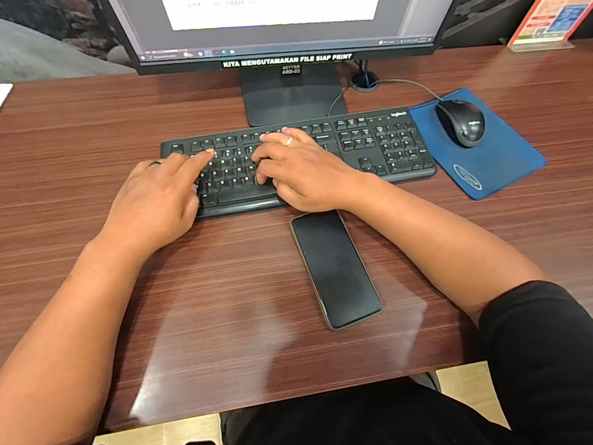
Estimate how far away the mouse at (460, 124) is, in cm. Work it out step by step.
Opposite edges: (438, 119), (485, 119)
Actual size across the line of sight ≈ 8.3 cm
Size in the image = 485 − 438 = 47 px
Focal length ≈ 250 px
Distance from the camera = focal length × actual size / size in the image = 250 × 8.3 / 47 = 44.1 cm
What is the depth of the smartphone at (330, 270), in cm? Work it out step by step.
Opposite edges: (313, 213), (357, 322)
Actual size across the line of sight ≈ 16.7 cm
Size in the image = √((357 − 313)² + (322 − 213)²) = 118 px
Distance from the camera = focal length × actual size / size in the image = 250 × 16.7 / 118 = 35.4 cm
